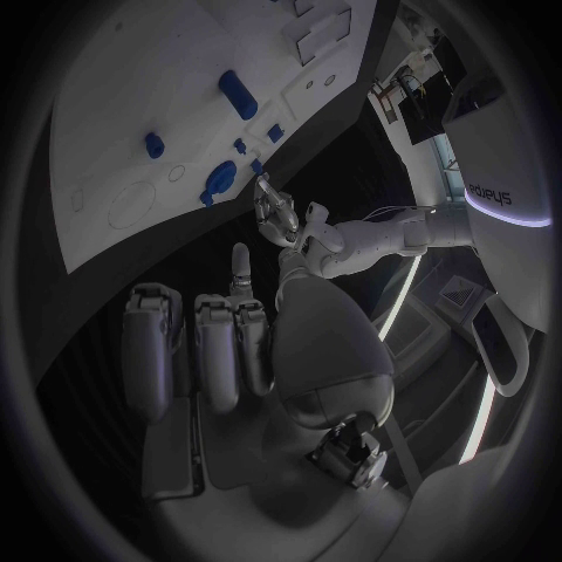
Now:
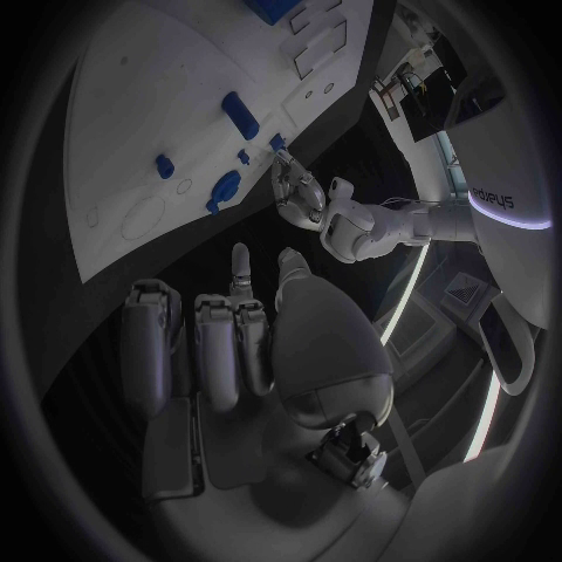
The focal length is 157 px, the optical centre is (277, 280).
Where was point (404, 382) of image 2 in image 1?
[399, 383]
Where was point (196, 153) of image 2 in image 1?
[189, 136]
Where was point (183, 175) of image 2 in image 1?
[175, 159]
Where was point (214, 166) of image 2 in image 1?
[209, 154]
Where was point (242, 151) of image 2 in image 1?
[239, 140]
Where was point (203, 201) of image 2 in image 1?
[196, 192]
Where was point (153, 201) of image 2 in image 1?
[143, 187]
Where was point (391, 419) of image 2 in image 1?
[388, 420]
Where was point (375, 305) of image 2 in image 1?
[371, 306]
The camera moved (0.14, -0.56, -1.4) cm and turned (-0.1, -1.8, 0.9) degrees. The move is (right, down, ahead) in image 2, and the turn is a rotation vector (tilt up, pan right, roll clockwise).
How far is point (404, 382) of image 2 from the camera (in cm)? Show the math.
Same point in image 1: (399, 383)
Lens distortion: too large to triangulate
Estimated depth ≈ 154.7 cm
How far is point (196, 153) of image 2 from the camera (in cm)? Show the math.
Same point in image 1: (189, 136)
Lens distortion: too large to triangulate
Estimated depth ≈ 12.8 cm
